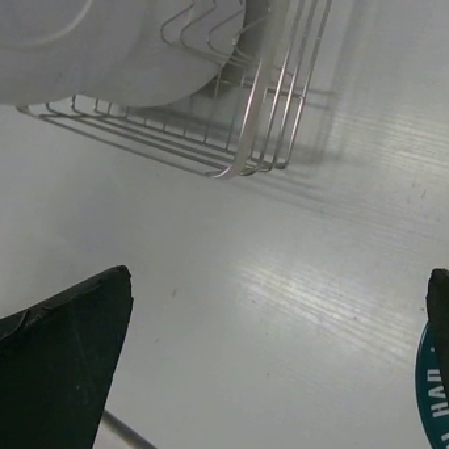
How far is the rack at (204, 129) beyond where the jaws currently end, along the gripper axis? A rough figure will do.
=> 33 centimeters
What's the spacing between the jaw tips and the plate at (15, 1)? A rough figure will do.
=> 30 centimeters
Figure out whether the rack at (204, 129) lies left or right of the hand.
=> left
